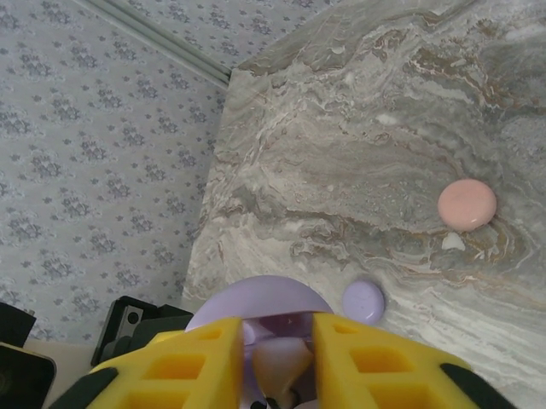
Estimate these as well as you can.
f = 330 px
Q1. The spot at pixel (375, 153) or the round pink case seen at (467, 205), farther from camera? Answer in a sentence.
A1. I'd go with the spot at pixel (375, 153).

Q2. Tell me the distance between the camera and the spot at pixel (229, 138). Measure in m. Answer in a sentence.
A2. I'd say 0.721 m.

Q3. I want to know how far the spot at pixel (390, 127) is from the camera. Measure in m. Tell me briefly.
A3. Looks like 0.414 m.

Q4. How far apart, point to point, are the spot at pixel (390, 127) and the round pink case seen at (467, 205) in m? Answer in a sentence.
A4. The distance is about 0.150 m.

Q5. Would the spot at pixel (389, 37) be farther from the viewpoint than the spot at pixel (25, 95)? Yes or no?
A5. No

